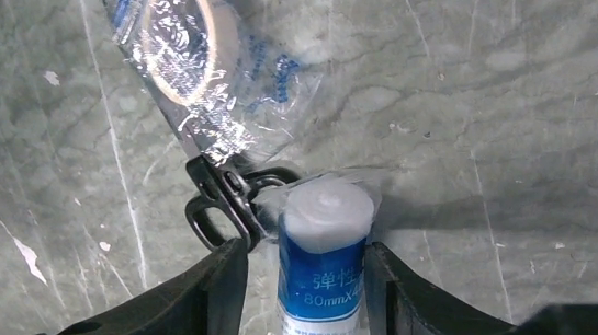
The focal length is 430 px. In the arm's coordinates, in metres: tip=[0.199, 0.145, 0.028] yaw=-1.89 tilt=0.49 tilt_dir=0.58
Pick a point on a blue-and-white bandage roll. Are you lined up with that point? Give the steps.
Blue-and-white bandage roll: at (327, 218)
Spot straight below the gripper: (313, 244)
Offset right in the image ≈ 0.007 m
Offset up in the image ≈ 0.018 m
Image right, in the arm's axes = (cos(yaw), sin(yaw)) = (cos(-1.89), sin(-1.89)) = (-0.314, -0.949)
Image up, in the arm's axes = (-sin(yaw), cos(yaw)) = (0.949, -0.314)
Move = offset right × image right + offset up × image up = 0.007 × (-0.314, -0.949) + 0.018 × (0.949, -0.314) = (0.015, -0.012) m
Goal = tip + move = (0.199, 0.145) + (0.015, -0.012) = (0.214, 0.133) m
Length of the move = √(0.015² + (-0.012)²) = 0.019 m
Lined up (within 0.02 m)? 0.019 < 0.02, so yes
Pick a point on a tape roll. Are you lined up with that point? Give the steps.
Tape roll: at (219, 18)
Spot straight below the gripper: (313, 244)
Offset right in the image ≈ -0.033 m
Offset up in the image ≈ 0.070 m
Image right, in the arm's axes = (cos(yaw), sin(yaw)) = (cos(-1.89), sin(-1.89)) = (-0.314, -0.949)
Image up, in the arm's axes = (-sin(yaw), cos(yaw)) = (0.949, -0.314)
Move = offset right × image right + offset up × image up = -0.033 × (-0.314, -0.949) + 0.070 × (0.949, -0.314) = (0.077, 0.009) m
Goal = tip + move = (0.199, 0.145) + (0.077, 0.009) = (0.276, 0.154) m
Length of the move = √(0.077² + 0.009²) = 0.078 m
Lined up (within 0.02 m)? 0.078 ≥ 0.02, so no
